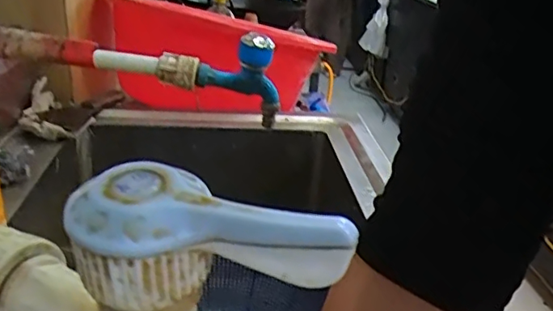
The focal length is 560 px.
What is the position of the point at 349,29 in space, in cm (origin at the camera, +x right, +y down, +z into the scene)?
(35.1, -60.3, 268.0)

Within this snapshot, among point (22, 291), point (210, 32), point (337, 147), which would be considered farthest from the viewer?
point (210, 32)

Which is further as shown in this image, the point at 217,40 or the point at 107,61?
the point at 217,40

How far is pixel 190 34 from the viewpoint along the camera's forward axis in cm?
110.1

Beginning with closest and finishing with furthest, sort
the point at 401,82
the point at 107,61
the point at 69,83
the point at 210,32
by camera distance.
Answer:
the point at 107,61
the point at 69,83
the point at 210,32
the point at 401,82

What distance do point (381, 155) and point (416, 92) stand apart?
1.579 feet

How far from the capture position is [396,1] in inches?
96.10

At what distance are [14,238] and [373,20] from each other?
2.348 meters

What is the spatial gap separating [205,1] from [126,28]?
1.813 feet

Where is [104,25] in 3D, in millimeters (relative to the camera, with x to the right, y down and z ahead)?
(-245, -185, 797)

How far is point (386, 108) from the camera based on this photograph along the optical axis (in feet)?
8.756

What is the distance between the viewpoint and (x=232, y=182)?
0.883 meters

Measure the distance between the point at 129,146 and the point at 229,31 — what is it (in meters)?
0.505

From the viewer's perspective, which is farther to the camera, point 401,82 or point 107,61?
point 401,82

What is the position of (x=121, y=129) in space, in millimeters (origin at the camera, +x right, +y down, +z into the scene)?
(-223, -37, 806)

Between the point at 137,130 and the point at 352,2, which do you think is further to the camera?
the point at 352,2

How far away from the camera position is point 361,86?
8.883 ft

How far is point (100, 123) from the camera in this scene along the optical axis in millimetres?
777

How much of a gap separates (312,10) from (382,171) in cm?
170.2

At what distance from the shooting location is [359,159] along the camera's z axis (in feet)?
2.573

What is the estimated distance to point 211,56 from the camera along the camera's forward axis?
1.159 metres

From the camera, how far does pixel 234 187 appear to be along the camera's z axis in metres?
0.885
